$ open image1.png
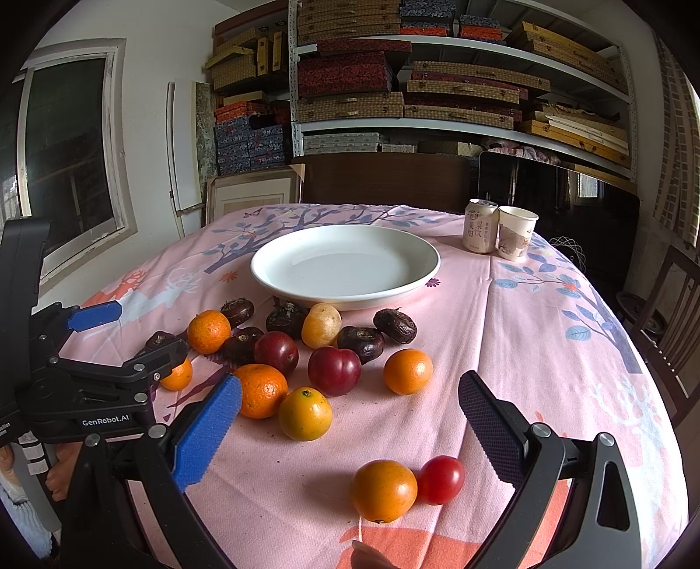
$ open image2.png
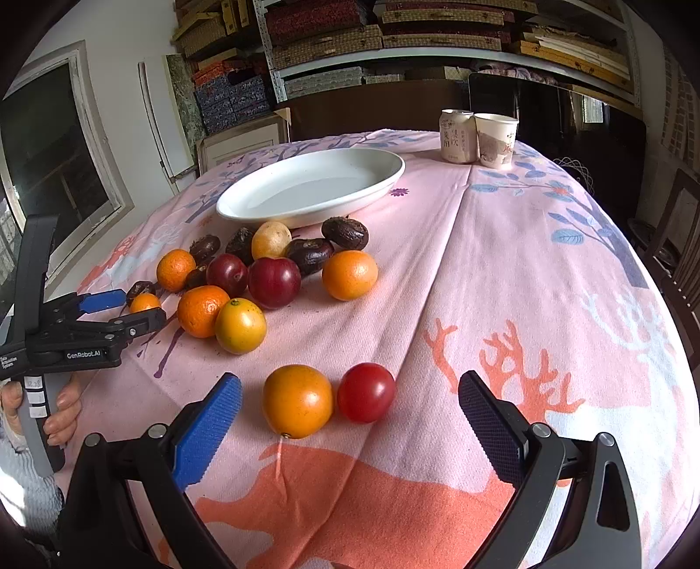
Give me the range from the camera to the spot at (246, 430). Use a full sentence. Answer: In this image, the depth of the spot at (246, 430) is roughly 5.2in.
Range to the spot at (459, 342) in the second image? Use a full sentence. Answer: The range from the camera to the spot at (459, 342) in the second image is 6.0in.
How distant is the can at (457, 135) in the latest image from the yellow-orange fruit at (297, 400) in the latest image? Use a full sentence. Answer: In the real scene, the yellow-orange fruit at (297, 400) in the latest image and the can at (457, 135) in the latest image are separated by 16.8in, point to point.
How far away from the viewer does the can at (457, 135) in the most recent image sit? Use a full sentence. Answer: The can at (457, 135) in the most recent image sits 13.6in from the camera.
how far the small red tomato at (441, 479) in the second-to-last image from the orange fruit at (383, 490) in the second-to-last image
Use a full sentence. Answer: The small red tomato at (441, 479) in the second-to-last image and the orange fruit at (383, 490) in the second-to-last image are 1.4in apart.
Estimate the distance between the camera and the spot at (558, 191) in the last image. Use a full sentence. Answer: Looking through the camera, the spot at (558, 191) in the last image is about 10.1in away.
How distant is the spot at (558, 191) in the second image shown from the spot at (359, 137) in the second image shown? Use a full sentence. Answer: The Euclidean distance from the spot at (359, 137) in the second image shown to the spot at (558, 191) in the second image shown measures 17.8in.
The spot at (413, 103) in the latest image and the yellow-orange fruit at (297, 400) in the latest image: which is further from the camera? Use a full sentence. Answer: Of the pair the spot at (413, 103) in the latest image and the yellow-orange fruit at (297, 400) in the latest image, the one farther out is the spot at (413, 103) in the latest image.
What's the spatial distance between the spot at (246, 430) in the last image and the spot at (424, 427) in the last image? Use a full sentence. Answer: The estimated distance from the spot at (424, 427) in the last image to the spot at (246, 430) in the last image is 3.8in.
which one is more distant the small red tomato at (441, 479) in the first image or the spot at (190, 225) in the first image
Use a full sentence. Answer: Between the small red tomato at (441, 479) in the first image and the spot at (190, 225) in the first image, the one lying at greater depth is the spot at (190, 225) in the first image.
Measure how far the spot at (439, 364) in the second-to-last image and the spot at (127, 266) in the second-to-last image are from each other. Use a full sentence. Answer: The actual distance between the spot at (439, 364) in the second-to-last image and the spot at (127, 266) in the second-to-last image is close to 57.1in.
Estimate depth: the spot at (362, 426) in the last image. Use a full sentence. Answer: In camera coordinates, the spot at (362, 426) in the last image has a depth of 5.0in.
